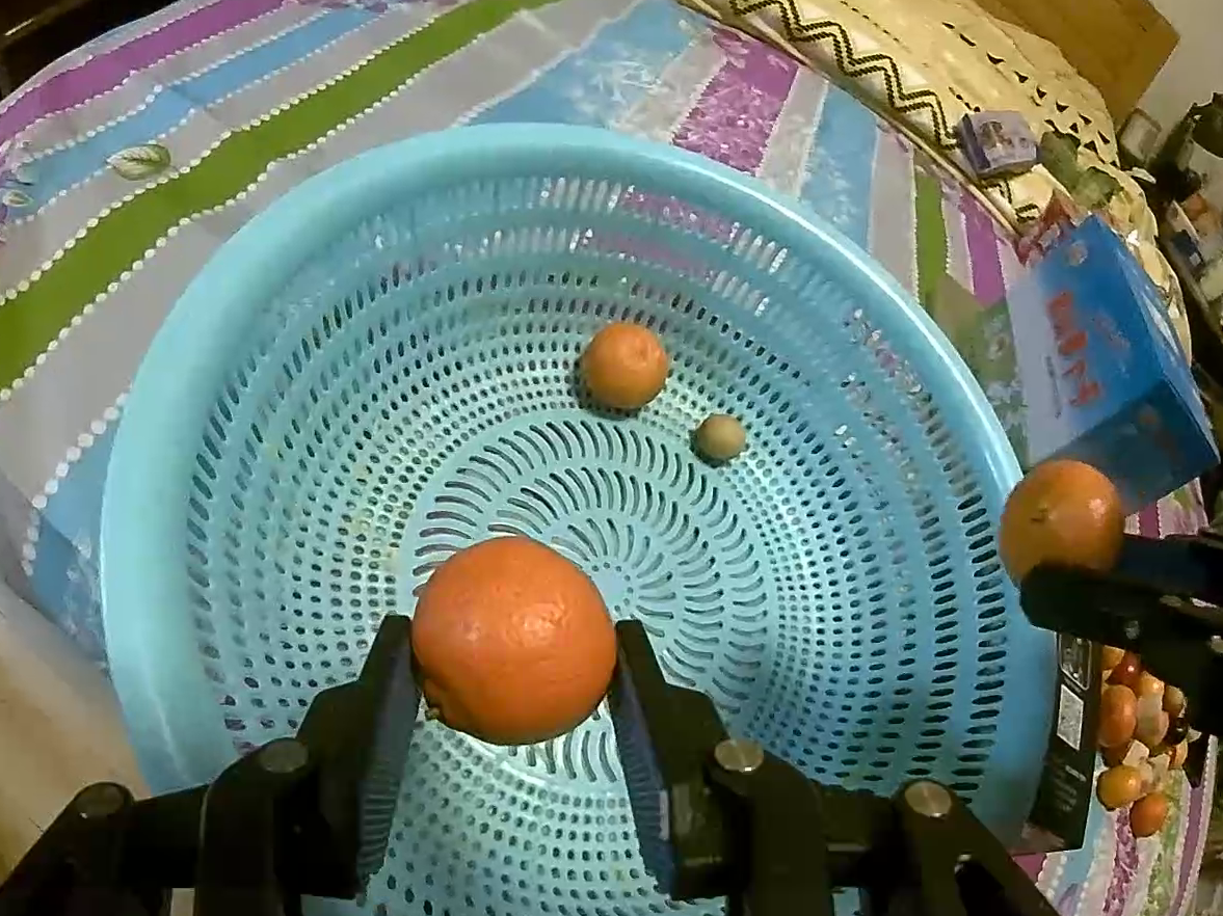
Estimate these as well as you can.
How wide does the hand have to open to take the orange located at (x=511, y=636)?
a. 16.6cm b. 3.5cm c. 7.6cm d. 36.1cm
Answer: b
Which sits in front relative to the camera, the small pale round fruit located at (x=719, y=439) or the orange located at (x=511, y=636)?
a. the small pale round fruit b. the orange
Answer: b
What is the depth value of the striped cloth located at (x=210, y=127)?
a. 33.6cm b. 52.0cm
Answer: a
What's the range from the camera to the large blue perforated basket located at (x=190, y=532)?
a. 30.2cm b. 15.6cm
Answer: b
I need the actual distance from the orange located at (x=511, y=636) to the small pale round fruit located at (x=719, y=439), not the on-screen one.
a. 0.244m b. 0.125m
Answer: a
